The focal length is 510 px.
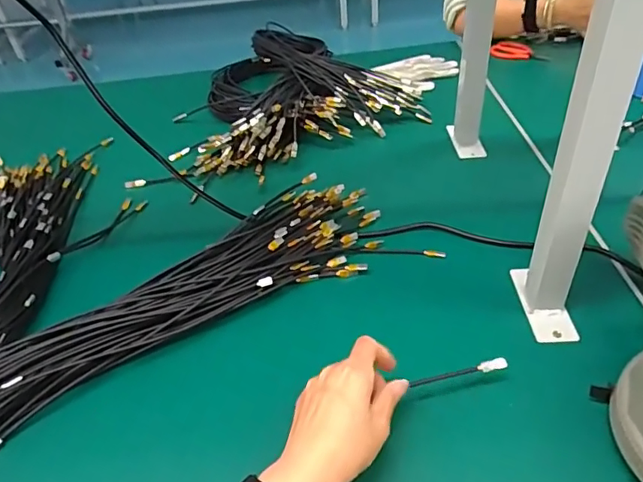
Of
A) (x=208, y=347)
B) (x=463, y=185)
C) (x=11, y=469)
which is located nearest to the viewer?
(x=11, y=469)

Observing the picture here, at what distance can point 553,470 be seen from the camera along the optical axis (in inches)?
15.69

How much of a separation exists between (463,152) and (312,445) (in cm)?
53.8

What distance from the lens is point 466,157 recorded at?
75.0cm

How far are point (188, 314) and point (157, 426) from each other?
11.4cm

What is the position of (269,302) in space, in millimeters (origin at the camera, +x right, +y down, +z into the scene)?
(-57, 66, 551)

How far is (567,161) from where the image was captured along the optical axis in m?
0.401

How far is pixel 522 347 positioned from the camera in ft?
1.589

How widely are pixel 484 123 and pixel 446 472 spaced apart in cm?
57.9

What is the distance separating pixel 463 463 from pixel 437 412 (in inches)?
1.72

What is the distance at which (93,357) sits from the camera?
492mm

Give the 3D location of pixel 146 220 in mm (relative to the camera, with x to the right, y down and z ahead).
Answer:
(-247, -29, 720)

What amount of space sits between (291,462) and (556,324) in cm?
29.4

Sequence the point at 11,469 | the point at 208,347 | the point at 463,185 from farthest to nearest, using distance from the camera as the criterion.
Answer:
the point at 463,185 → the point at 208,347 → the point at 11,469

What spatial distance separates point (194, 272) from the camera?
1.834ft

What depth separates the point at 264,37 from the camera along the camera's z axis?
3.289ft

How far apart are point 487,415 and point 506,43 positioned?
88.8cm

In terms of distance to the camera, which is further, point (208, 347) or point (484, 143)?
point (484, 143)

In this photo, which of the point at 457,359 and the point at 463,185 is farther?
the point at 463,185

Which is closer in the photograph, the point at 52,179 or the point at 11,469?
the point at 11,469

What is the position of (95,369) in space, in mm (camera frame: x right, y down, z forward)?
(-216, 123, 487)

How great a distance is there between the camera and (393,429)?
1.397ft

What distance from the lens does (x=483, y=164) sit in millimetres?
731
